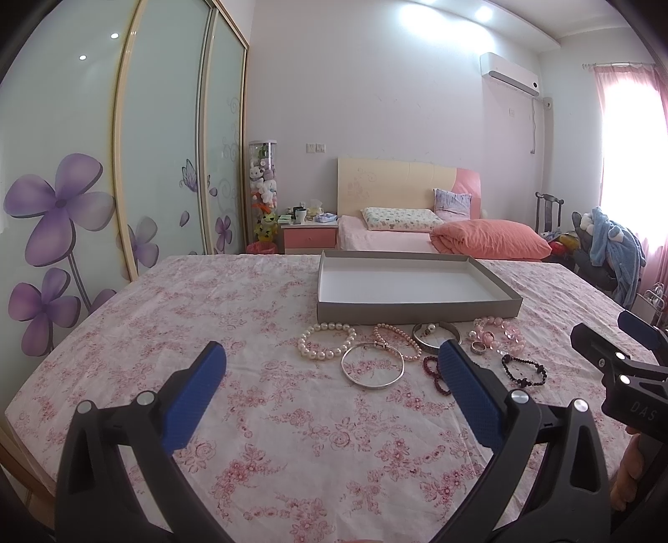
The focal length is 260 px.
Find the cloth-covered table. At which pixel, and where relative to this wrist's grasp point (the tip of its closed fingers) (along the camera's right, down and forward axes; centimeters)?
(167, 334), offset (-22.5, 5.0, 16.0)

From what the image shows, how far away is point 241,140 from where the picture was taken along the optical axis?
2.045 metres

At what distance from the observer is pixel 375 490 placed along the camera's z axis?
134 mm

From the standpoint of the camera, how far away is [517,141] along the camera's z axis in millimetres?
2110

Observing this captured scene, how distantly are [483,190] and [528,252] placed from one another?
4.775 feet

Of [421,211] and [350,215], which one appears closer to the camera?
[421,211]

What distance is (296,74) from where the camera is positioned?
6.067 ft

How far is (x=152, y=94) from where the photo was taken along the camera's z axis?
734 mm

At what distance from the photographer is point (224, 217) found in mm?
1832

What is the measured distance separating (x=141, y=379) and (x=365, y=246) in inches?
58.65

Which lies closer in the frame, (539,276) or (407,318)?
(407,318)

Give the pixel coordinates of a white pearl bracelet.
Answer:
(327, 346)

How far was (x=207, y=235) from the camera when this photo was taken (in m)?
1.535

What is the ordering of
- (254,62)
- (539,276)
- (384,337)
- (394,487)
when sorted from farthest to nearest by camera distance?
(254,62), (539,276), (384,337), (394,487)

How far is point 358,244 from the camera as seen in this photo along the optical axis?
1643mm

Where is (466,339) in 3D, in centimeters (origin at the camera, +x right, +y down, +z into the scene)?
(17.8, 8.9, 30.1)

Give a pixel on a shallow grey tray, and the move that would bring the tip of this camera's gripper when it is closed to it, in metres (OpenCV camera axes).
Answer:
[418,311], offset (0.113, 0.017, 0.195)

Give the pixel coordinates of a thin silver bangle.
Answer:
(373, 366)

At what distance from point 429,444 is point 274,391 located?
0.151m

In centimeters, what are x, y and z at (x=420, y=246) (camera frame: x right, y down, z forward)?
(58.2, -17.2, 163.5)

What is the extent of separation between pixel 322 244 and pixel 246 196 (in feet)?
2.980
